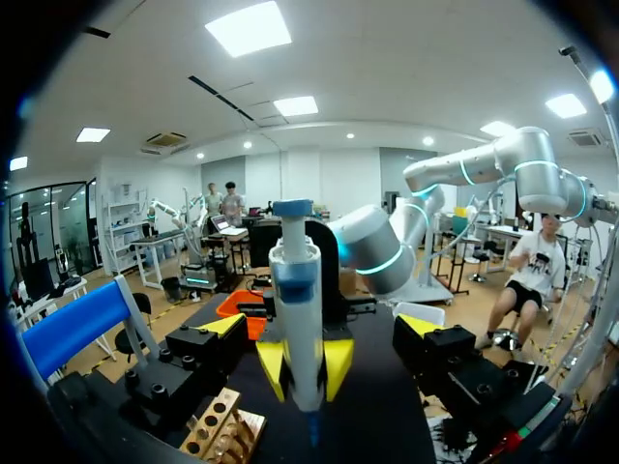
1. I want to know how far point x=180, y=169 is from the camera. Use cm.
Roughly 466.6 centimeters from the viewpoint.
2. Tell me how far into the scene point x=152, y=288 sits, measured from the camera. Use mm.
Roughly 2338 millimeters.
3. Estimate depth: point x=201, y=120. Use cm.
Roughly 254.9 centimeters.
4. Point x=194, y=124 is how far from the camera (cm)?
261.0 centimeters, roughly.
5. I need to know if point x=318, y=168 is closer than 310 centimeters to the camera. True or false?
false
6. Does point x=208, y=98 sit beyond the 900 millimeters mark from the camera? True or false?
true
